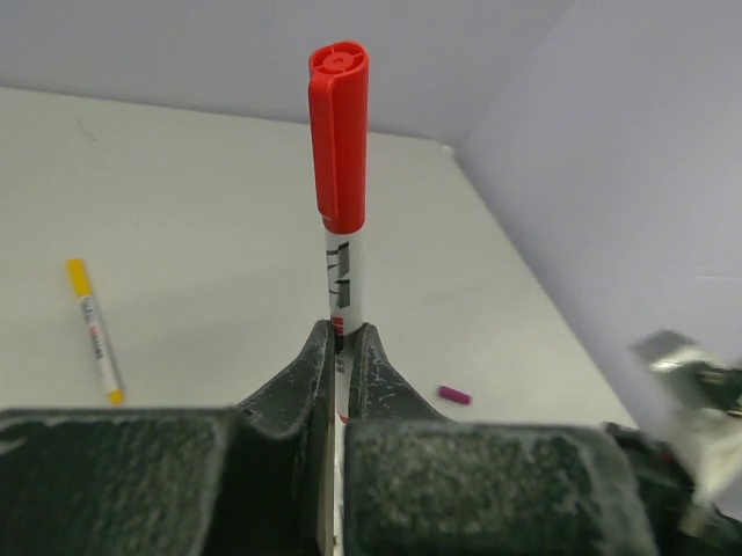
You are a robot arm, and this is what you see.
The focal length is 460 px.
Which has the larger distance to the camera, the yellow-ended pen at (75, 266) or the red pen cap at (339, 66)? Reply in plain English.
Between the yellow-ended pen at (75, 266) and the red pen cap at (339, 66), the greater distance from the camera belongs to the yellow-ended pen.
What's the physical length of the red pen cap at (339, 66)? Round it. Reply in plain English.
The estimated length of the red pen cap at (339, 66) is 4 cm.
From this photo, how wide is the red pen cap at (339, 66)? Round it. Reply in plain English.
A grasp on the red pen cap at (339, 66) requires a jaw opening of about 1 cm.
